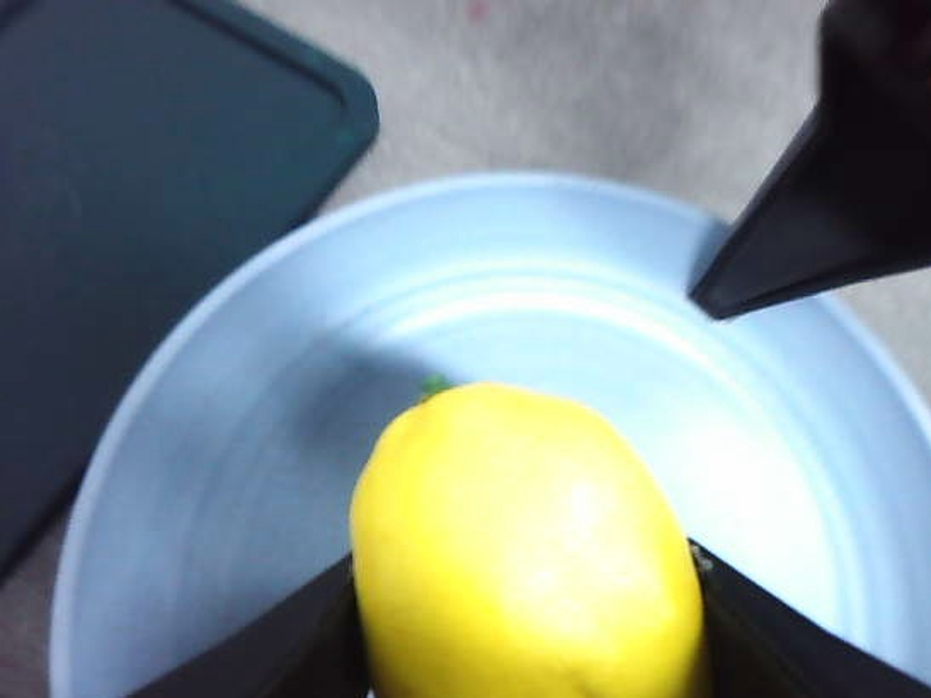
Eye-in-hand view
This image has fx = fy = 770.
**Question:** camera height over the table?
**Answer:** It's 10.1 in up.

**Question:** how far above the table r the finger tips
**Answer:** I'd estimate 4.9 in.

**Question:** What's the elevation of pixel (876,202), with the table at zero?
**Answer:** It's 4.8 in up.

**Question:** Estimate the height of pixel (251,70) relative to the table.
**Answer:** Its height is 0.0 in.

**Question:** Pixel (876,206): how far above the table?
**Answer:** Its height is 4.8 in.

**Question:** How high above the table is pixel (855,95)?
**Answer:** It's 5.5 in up.

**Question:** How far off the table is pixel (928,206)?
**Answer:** Its height is 5.1 in.

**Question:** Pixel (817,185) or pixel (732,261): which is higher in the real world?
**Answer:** Pixel (817,185) is higher.

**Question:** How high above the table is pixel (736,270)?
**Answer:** Its height is 3.0 in.

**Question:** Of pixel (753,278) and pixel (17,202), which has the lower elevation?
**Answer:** It's pixel (17,202).

